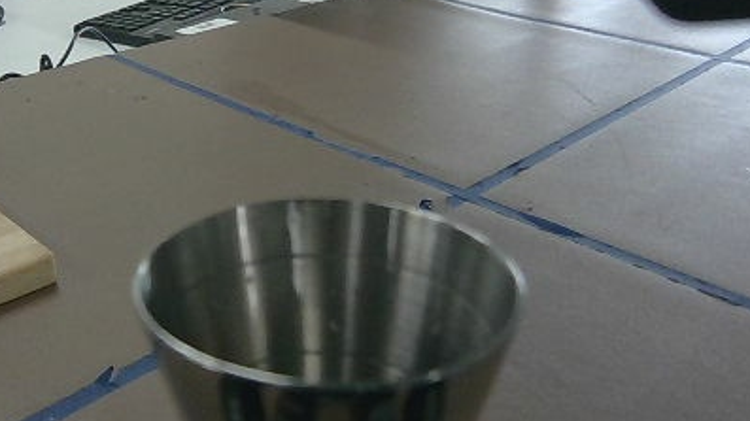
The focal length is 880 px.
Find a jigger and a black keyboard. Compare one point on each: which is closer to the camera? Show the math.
Jigger: pixel (333, 333), depth: about 16.5 cm
Black keyboard: pixel (148, 21), depth: about 124.8 cm
Compare the depths: 16.5 < 124.8
Answer: jigger
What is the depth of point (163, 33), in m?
1.19
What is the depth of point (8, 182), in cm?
57.0
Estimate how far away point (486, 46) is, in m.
0.85
